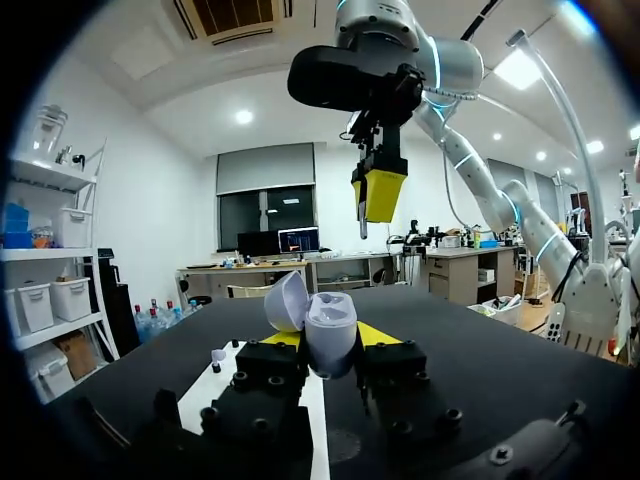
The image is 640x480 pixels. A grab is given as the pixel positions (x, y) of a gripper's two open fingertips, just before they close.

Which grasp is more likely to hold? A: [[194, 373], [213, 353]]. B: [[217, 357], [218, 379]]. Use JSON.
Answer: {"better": "B", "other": "misses"}

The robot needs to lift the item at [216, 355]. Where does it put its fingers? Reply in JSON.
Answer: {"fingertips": [[212, 378], [231, 356]]}

